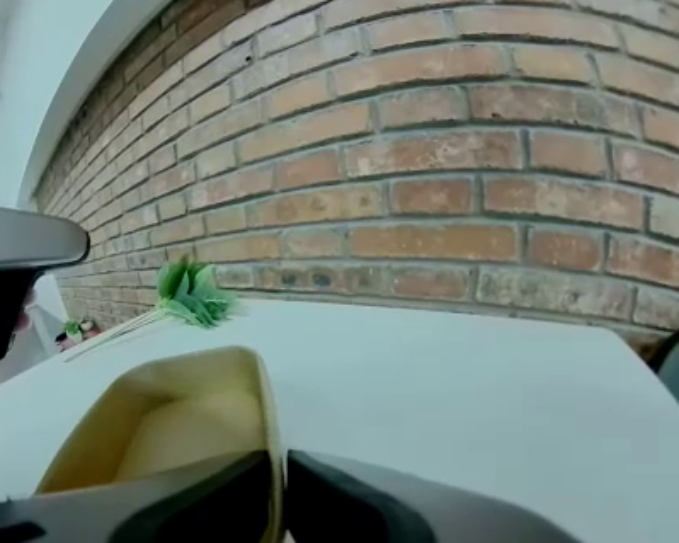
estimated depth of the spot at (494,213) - 32.2cm
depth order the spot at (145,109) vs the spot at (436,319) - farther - the spot at (145,109)
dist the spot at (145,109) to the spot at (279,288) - 55.8cm
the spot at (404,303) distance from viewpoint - 38.7cm
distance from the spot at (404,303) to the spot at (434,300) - 4.4cm
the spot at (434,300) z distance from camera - 37.0cm
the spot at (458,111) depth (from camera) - 31.0cm
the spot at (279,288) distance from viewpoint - 45.9cm
